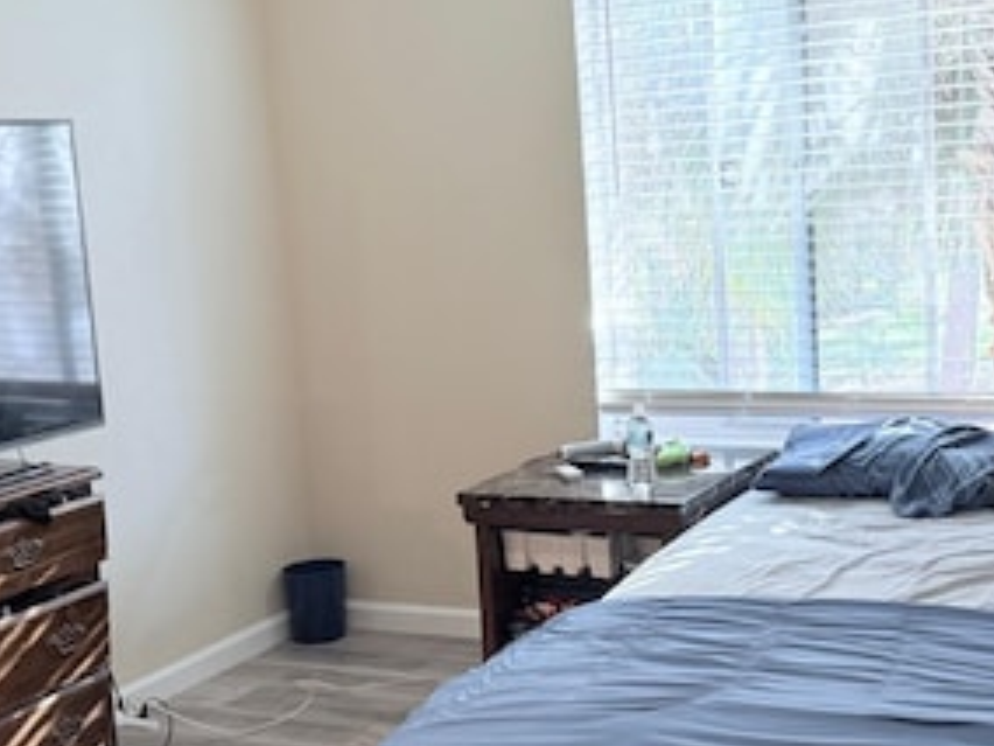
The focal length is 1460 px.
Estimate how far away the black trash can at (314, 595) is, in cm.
466.8
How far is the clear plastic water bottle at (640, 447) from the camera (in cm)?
383.6
